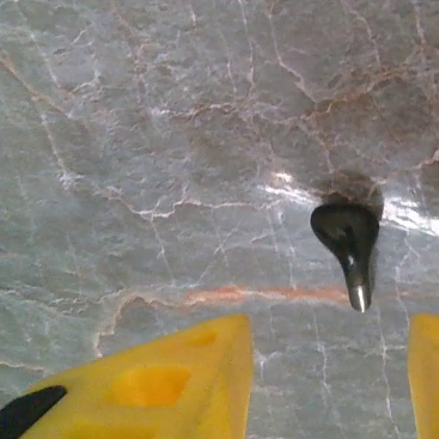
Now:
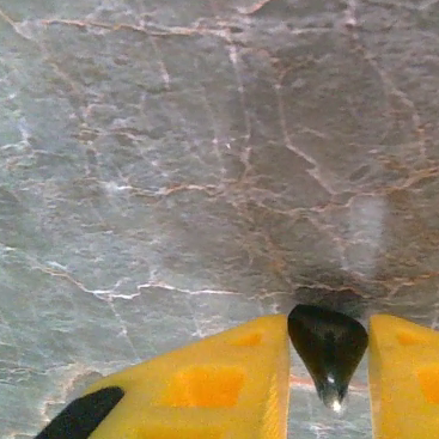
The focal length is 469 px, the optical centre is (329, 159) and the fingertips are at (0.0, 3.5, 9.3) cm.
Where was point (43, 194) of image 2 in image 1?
[106, 123]
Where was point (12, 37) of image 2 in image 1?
out of view
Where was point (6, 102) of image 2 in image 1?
[85, 48]
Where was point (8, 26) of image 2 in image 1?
out of view
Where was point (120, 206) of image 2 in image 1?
[161, 128]
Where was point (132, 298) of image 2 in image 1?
[168, 216]
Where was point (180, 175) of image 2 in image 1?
[204, 96]
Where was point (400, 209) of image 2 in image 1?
[367, 111]
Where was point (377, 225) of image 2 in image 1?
[351, 127]
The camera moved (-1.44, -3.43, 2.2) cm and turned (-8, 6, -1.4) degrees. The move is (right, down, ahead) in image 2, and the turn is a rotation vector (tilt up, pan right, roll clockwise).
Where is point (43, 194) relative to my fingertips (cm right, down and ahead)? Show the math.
Same point in image 1: (106, 123)
Lens distortion: small
With the camera's turn undone = (106, 123) rotated by (8, -6, 1.4) degrees = (38, 45)
Shift in y = 45 − 194 = -149 px
Pixels from centre = 45 − 159 = -114 px
Depth = (focal length × move down − pixels from centre × move ahead) / shift = (469 × (-3.43) − (-114) × 2.2) / (-149) = (-1608.67 − (-250.8)) / (-149) = -1357.87 / (-149) = 9.1 cm
Right of the camera = (x − centre x) × depth / focal length = (43 − 329) × 9.1 / 469 = -5.5 cm
Down from the camera = (y − centre y) × depth / focal length = (194 − 159) × 9.1 / 469 = 0.7 cm
From the fingertips = (right, down, depth) − fingertips = (-5.5, 0.7, 9.1) − (0.0, 3.5, 9.3) = (-5.5, -2.8, -0.2) cm
Would closing now pinch that exact spot? no
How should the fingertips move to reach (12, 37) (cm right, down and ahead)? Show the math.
Same point in image 1: out of view, so can't triangulate
Depth ≈ 7.4 cm
Right of the camera = (x − centre x) × depth / focal length = (12 − 329) × 7.4 / 469 = -5.0 cm
Down from the camera = (y − centre y) × depth / focal length = (37 − 159) × 7.4 / 469 = -1.9 cm
From the fingertips = (right, down, depth) − fingertips = (-5.0, -1.9, 7.4) − (0.0, 3.5, 9.3) = (-5.0, -5.4, -1.9) cm
Would closing now pinch that exact spot? no
